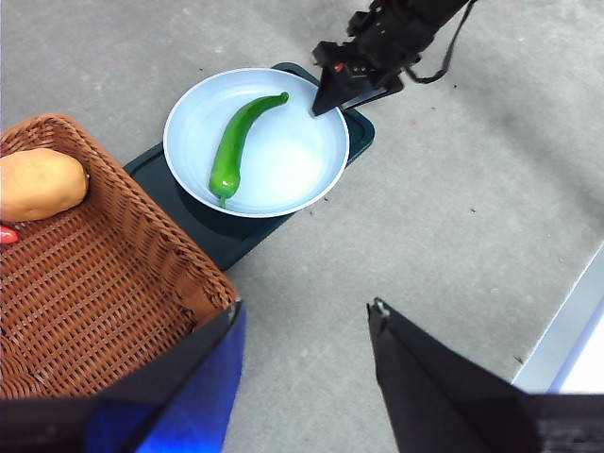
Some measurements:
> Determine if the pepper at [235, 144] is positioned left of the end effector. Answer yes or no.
Yes
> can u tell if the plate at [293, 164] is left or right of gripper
Left
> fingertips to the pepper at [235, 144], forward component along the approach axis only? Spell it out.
Thirty-four centimetres
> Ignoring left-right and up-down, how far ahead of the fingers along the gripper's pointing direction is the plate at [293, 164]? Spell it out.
Thirty-seven centimetres
